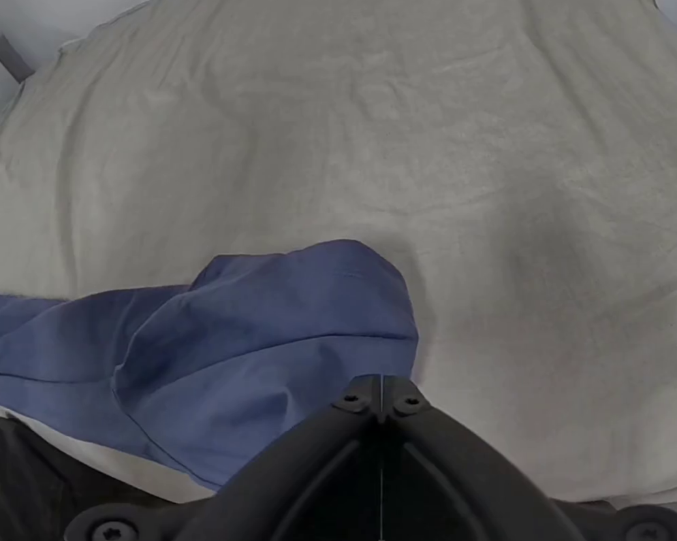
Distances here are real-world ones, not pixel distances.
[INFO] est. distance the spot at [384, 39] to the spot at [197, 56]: 30.8 centimetres.
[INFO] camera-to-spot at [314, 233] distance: 28.9 centimetres.
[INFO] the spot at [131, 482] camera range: 30.2 centimetres.
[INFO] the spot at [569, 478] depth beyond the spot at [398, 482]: 8.0 centimetres.
